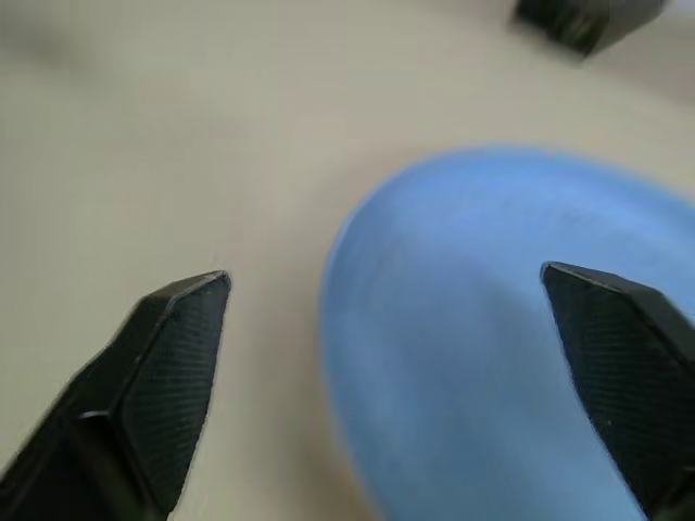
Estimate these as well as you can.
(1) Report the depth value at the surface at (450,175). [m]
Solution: The surface at (450,175) sits about 0.200m away.
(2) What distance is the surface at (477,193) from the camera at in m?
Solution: The depth is 0.206m.
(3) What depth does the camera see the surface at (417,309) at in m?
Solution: 0.164m, roughly.
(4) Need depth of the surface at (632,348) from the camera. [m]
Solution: I'd say 0.071m.
